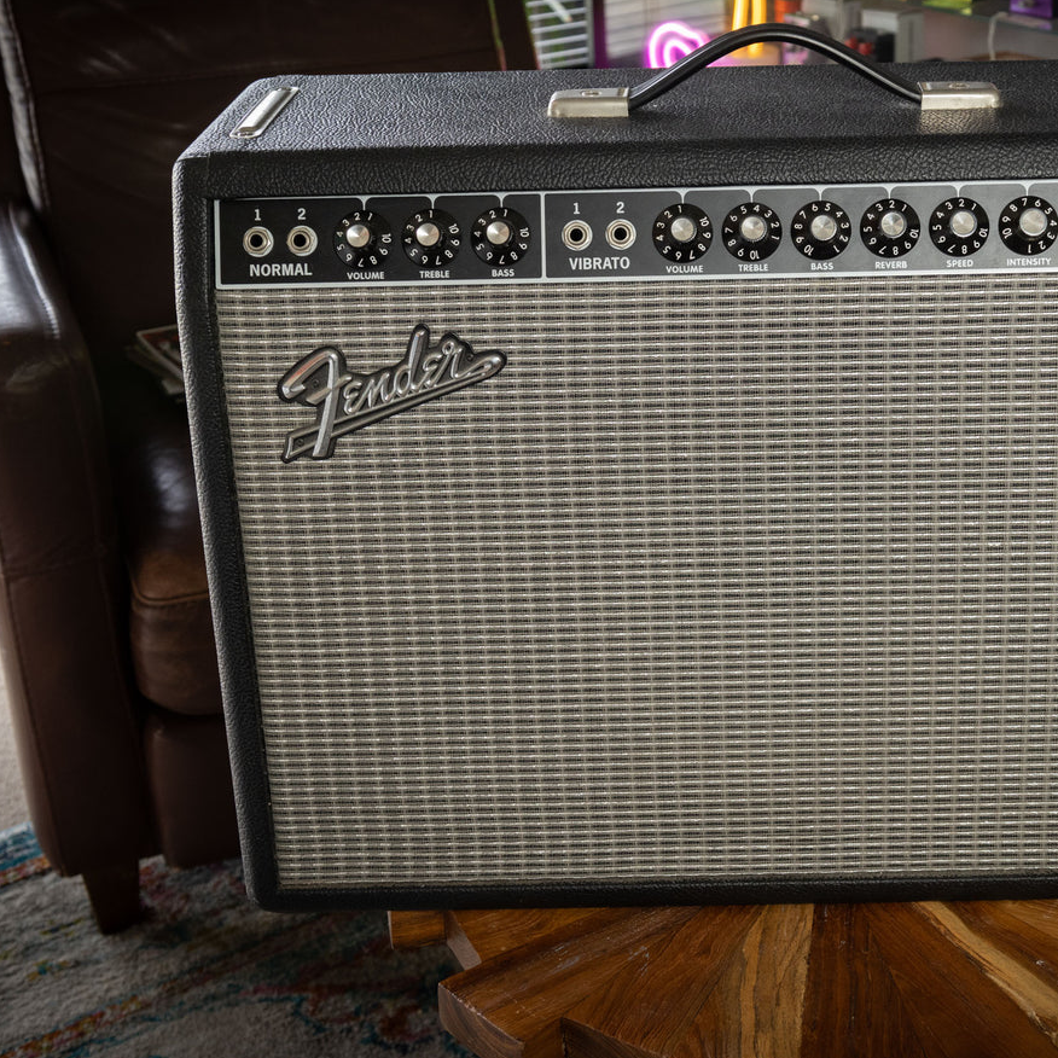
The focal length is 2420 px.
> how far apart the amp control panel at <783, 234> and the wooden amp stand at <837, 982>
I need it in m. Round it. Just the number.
0.4
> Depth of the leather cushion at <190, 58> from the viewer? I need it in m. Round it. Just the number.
2.5
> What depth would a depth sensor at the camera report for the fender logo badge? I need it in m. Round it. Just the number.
1.3
